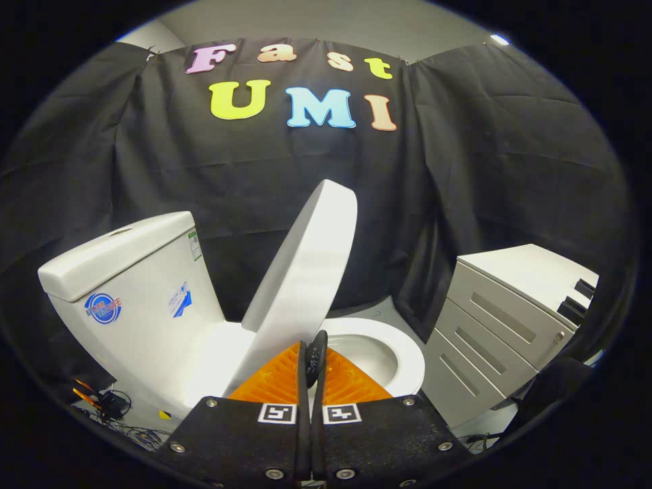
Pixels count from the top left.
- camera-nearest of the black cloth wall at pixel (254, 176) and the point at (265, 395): The point at (265, 395)
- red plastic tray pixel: Not in the image
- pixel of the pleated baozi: Not in the image
